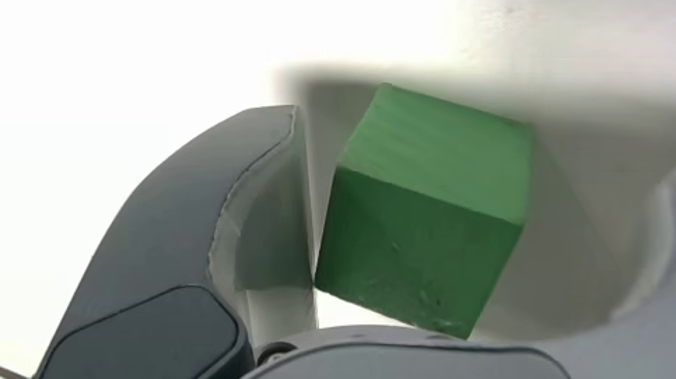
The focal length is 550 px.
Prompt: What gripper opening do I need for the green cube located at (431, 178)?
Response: 38mm

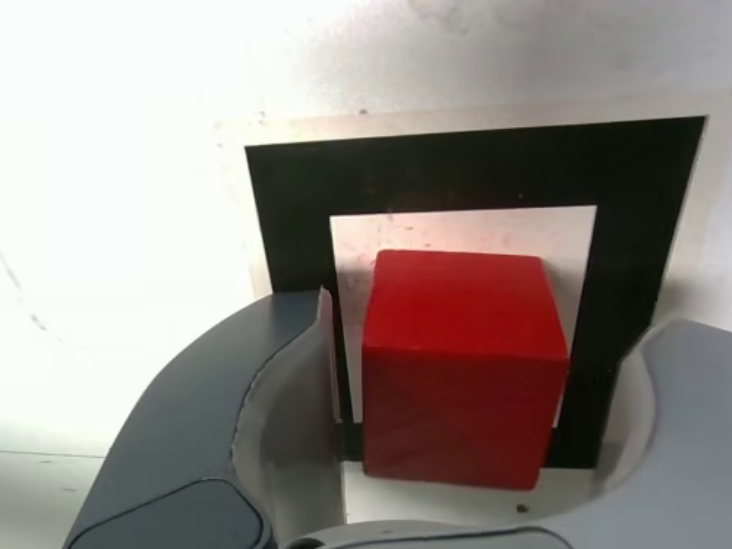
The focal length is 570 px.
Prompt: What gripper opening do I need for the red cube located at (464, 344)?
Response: 38mm

